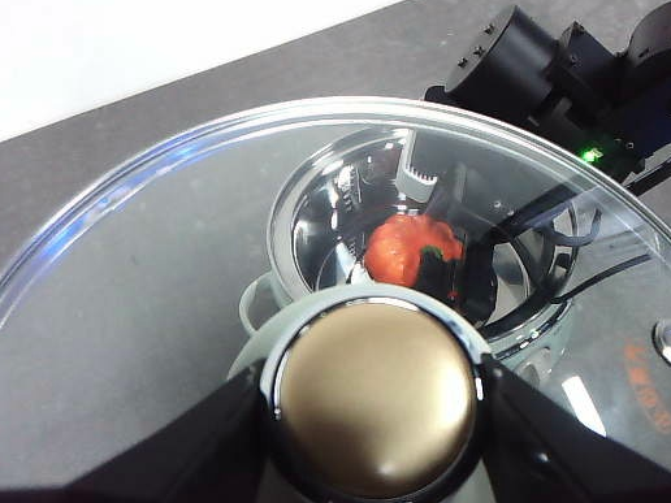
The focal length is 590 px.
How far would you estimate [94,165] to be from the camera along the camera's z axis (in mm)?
758

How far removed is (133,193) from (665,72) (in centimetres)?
26.2

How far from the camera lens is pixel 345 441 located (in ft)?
0.341

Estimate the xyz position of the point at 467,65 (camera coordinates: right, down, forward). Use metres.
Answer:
(0.076, -0.108, 0.339)

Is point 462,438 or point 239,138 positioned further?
point 239,138

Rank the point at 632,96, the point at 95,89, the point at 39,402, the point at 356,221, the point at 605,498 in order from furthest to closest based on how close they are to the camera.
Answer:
the point at 95,89
the point at 632,96
the point at 356,221
the point at 39,402
the point at 605,498

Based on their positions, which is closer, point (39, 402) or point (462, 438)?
point (462, 438)

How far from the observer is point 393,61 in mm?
825

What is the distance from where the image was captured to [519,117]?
32.4 cm

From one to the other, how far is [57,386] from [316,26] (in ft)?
2.637

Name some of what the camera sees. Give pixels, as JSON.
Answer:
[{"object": "glass lid", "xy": [118, 333]}, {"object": "pumpkin", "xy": [405, 247]}]

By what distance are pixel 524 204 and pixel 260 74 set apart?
0.705 meters

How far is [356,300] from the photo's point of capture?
11.9cm

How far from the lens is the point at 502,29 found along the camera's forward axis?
31.3 centimetres

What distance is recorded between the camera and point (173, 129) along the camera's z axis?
78.5 centimetres

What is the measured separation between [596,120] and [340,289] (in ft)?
0.821

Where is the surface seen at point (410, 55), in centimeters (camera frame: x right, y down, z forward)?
(10.5, -27.7, 83.0)

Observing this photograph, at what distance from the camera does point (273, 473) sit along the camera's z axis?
116mm
